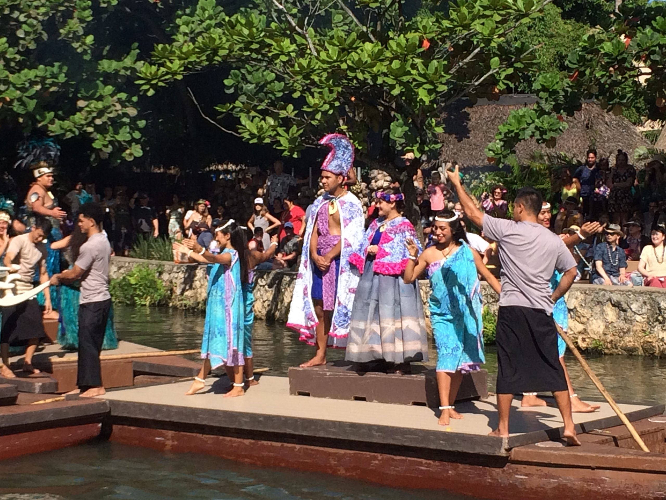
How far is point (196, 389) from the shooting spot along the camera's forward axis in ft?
33.5

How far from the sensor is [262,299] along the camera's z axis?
18969 mm

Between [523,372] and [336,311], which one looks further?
[336,311]

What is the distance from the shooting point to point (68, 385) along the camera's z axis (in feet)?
37.1

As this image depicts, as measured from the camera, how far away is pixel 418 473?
8.36 meters

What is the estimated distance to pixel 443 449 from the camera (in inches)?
322

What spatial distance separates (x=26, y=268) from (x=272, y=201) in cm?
1314

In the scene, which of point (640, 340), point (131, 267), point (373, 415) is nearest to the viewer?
point (373, 415)

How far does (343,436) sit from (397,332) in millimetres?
1156

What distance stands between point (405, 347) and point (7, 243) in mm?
4293

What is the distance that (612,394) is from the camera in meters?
12.2

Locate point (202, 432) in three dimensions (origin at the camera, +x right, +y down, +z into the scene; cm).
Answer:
(-109, 152, 946)

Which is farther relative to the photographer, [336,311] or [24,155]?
[24,155]

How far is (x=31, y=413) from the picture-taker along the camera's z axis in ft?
30.6

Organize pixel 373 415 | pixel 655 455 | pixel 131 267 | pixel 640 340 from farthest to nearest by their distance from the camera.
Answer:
pixel 131 267 > pixel 640 340 > pixel 373 415 > pixel 655 455

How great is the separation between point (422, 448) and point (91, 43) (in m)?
16.0

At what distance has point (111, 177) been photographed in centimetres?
2844

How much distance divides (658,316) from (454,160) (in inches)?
462

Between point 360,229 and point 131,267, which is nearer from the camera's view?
point 360,229

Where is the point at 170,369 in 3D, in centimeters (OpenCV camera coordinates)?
(-167, 122, 1162)

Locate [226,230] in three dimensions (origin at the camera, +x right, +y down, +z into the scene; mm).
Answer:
(-948, -175, 10109)

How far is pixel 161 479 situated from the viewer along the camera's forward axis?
895cm

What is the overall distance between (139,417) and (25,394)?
4.32 feet
